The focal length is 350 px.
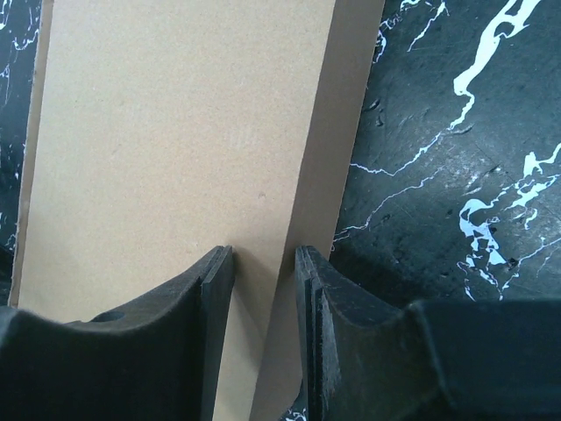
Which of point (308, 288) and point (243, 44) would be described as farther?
point (243, 44)

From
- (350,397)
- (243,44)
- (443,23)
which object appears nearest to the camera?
(350,397)

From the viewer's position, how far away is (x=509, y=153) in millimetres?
151

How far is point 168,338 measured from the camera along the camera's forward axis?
0.065m

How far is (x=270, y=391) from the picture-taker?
0.513ft

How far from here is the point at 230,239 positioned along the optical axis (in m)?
0.148

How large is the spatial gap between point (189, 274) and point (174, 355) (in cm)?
3.9

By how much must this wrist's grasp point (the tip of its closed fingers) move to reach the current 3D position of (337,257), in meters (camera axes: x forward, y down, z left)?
(0.041, 0.007, -0.039)

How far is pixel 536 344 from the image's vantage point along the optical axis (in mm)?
32

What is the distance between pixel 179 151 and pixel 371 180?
0.320 ft

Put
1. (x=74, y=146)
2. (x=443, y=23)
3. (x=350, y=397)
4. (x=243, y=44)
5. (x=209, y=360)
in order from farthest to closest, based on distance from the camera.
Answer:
1. (x=74, y=146)
2. (x=443, y=23)
3. (x=243, y=44)
4. (x=209, y=360)
5. (x=350, y=397)

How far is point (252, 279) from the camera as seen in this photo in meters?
0.144

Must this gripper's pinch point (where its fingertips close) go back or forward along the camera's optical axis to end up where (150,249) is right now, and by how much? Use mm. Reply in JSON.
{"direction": "forward", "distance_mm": 24}

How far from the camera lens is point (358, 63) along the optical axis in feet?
0.519

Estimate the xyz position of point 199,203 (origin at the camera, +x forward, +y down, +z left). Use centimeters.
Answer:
(15.5, -0.4, 3.7)

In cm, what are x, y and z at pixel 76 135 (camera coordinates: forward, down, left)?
(19.9, -4.6, 11.9)

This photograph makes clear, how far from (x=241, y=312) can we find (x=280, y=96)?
9.0 cm

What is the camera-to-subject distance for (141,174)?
17.4 cm

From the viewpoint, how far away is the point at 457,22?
160mm

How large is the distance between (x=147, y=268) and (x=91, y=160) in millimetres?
72

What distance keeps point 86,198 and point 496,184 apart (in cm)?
21.4

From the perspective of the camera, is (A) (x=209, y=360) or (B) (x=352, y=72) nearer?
(A) (x=209, y=360)

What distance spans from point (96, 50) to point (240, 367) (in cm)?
18.0

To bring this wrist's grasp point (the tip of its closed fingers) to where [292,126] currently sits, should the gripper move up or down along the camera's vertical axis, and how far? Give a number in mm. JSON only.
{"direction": "up", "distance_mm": 50}

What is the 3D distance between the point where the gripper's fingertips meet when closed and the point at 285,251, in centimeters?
1.6

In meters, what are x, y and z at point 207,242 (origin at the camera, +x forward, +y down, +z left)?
(0.154, 0.013, 0.033)
